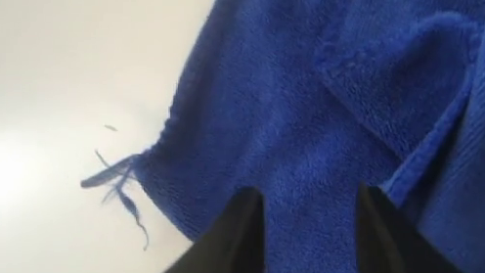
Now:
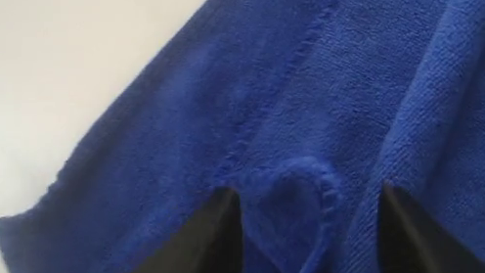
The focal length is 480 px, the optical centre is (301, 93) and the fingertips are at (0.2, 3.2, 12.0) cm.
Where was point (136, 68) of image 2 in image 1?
[209, 2]
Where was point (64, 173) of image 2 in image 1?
[175, 108]
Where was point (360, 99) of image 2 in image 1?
out of view
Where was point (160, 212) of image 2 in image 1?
[269, 127]
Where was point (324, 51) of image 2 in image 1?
out of view
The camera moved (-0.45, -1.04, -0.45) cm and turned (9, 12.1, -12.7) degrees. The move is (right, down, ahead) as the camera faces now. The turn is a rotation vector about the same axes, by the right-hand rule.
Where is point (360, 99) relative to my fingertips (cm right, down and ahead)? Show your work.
Same point in image 1: out of view, so can't triangulate
Estimated depth ≈ 17.7 cm
Right of the camera = (x - centre x) × depth / focal length = (360 - 301) × 17.7 / 480 = 2.2 cm
Down from the camera = (y - centre y) × depth / focal length = (99 - 93) × 17.7 / 480 = 0.2 cm
From the fingertips = (right, down, depth) - fingertips = (2.2, 0.2, 17.7) - (0.2, 3.2, 12.0) = (2.0, -3.0, 5.7) cm
Would closing now pinch that exact spot? no
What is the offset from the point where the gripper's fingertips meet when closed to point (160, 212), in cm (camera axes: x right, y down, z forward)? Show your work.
Same point in image 1: (269, 127)
Lens distortion: small
Corrected for the turn = (269, 127) rotated by (-9, -12.1, 12.7) degrees = (147, 187)
Disparity in y = 187 - 212 = -25 px
Pixels from centre = 187 - 93 = 94 px
Depth = (focal length × move down - pixels from centre × move ahead) / disparity = (480 × (-1.04) - 94 × (-0.45)) / (-25) = (-499.2 - (-42.3)) / (-25) = -456.9 / (-25) = 18.3 cm
Right of the camera = (x - centre x) × depth / focal length = (160 - 301) × 18.3 / 480 = -5.4 cm
Down from the camera = (y - centre y) × depth / focal length = (212 - 93) × 18.3 / 480 = 4.5 cm
From the fingertips = (right, down, depth) - fingertips = (-5.4, 4.5, 18.3) - (0.2, 3.2, 12.0) = (-5.6, 1.3, 6.3) cm
Would closing now pinch that exact spot? no
